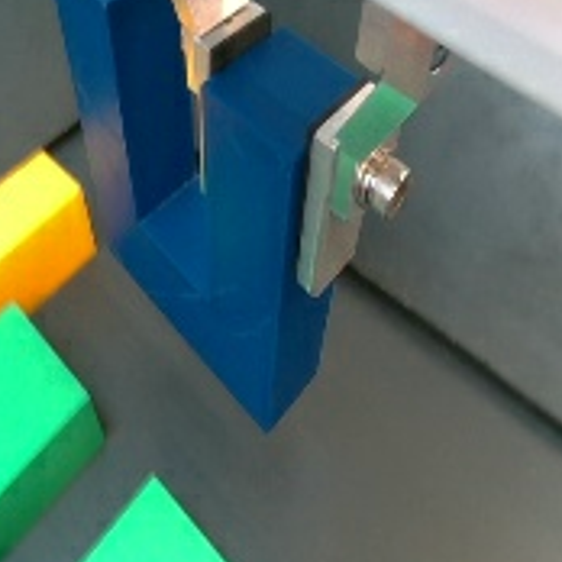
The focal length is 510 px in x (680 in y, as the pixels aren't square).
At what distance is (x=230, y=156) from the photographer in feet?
0.440

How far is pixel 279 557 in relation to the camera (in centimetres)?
20.7

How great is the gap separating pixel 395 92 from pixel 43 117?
0.285m

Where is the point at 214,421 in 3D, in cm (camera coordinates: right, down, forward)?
(-3.2, 5.0, 23.8)

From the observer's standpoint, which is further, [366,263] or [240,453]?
[366,263]

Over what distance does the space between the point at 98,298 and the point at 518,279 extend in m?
0.213

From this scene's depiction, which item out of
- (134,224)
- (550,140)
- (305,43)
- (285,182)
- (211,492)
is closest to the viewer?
(285,182)

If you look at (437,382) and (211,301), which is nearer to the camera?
(211,301)

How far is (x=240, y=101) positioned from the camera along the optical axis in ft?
0.420

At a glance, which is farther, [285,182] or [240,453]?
[240,453]

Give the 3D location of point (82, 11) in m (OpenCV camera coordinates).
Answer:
(-0.062, -0.063, 0.157)

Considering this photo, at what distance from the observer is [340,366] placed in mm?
257

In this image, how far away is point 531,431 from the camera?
0.798 feet

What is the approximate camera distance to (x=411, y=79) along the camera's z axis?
0.353 feet

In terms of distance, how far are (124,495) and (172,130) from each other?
0.120 metres

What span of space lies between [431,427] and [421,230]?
7.5cm

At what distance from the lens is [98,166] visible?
0.653ft

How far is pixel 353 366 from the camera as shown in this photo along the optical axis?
257mm

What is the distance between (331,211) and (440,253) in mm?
148

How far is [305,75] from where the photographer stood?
13.5cm

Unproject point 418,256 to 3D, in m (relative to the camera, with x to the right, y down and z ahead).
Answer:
(0.070, -0.009, 0.265)

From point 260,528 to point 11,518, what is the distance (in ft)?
0.339

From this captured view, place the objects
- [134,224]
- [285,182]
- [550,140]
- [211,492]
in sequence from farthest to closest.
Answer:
1. [550,140]
2. [211,492]
3. [134,224]
4. [285,182]
